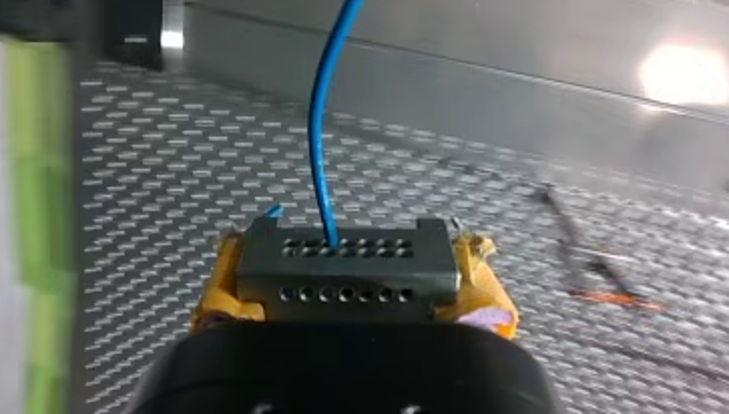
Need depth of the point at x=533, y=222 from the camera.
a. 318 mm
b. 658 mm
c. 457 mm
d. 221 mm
c.
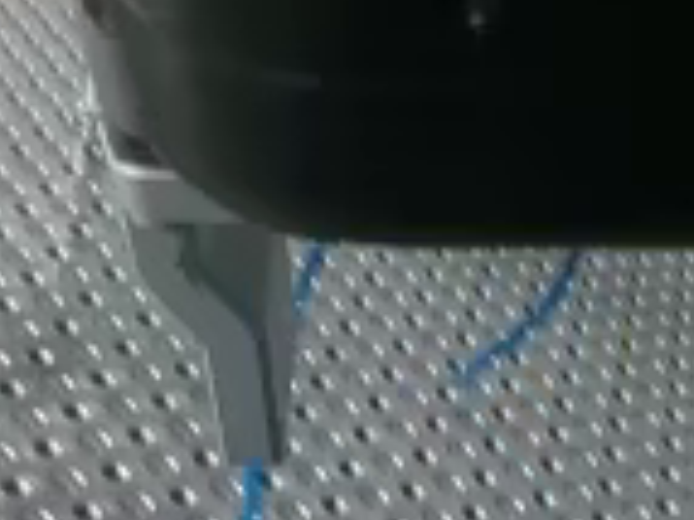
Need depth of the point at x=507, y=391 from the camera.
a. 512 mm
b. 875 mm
a.
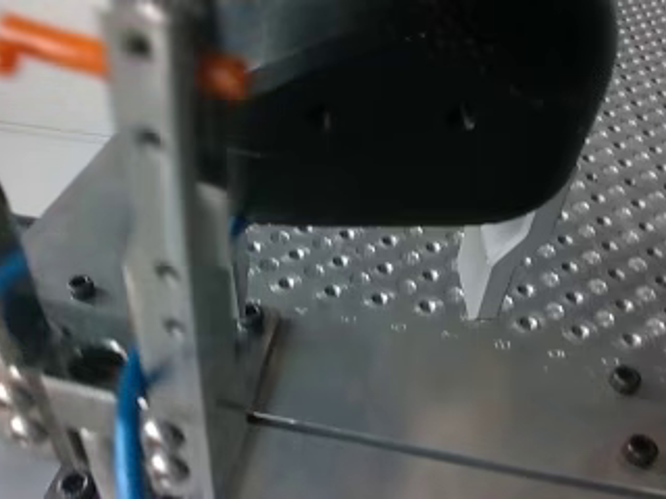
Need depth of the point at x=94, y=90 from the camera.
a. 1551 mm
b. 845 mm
a.
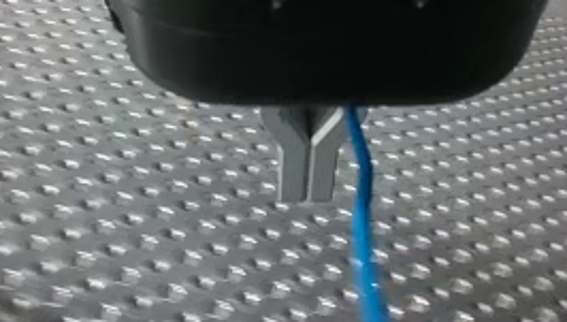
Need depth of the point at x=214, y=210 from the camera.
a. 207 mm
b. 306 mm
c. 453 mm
b.
